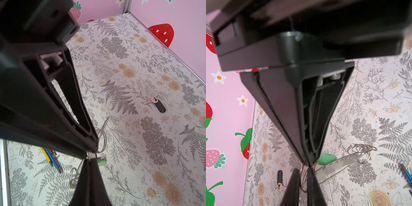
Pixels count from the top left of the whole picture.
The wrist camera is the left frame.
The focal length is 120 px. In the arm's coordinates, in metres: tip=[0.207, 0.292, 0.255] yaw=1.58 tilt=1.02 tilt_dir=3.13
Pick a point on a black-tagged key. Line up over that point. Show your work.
Black-tagged key: pixel (157, 105)
Where the gripper would land: (85, 172)
Error right in the picture: about 0.245 m
Error up in the picture: about 0.186 m
Picture right, in the arm's axes = (cos(yaw), sin(yaw)) = (cos(1.58), sin(1.58)) = (-0.009, 1.000)
Picture up, in the arm's axes = (-sin(yaw), cos(yaw)) = (-1.000, -0.009)
Move = error right * picture right + error up * picture up = 0.245 * (-0.009, 1.000) + 0.186 * (-1.000, -0.009) = (-0.188, 0.243) m
New position = tip + move = (0.207, 0.292) + (-0.188, 0.243) = (0.019, 0.535) m
Length of the move = sqrt((-0.188)^2 + 0.243^2) = 0.307 m
Already lined up (within 0.02 m)? 0.307 >= 0.02, so no
